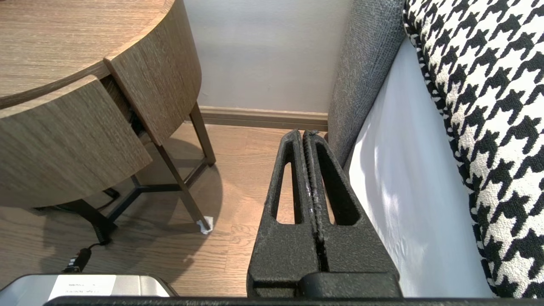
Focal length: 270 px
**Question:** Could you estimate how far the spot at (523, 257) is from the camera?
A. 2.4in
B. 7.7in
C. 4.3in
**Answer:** C

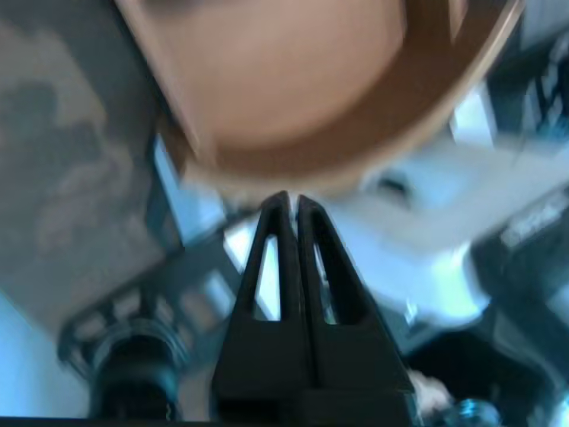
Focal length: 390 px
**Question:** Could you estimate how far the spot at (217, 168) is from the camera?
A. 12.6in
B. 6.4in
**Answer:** A

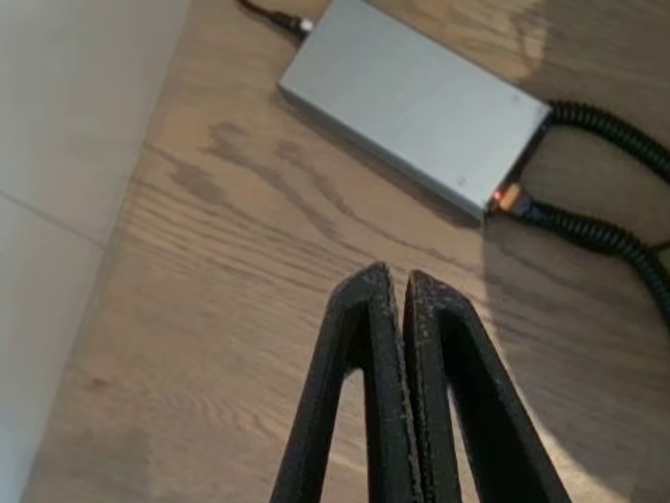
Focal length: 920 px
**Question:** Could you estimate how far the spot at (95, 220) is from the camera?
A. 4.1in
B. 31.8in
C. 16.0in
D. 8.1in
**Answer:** B

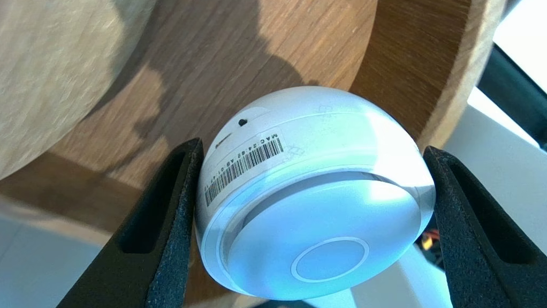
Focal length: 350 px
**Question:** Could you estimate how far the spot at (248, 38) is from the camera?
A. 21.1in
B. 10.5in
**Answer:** B

